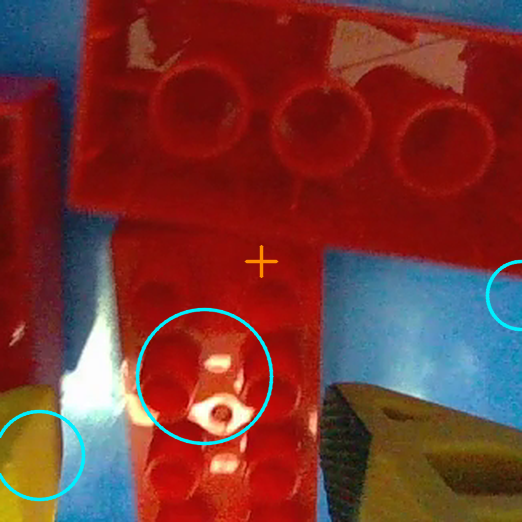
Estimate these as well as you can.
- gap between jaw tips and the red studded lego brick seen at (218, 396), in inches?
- 0.3 inches
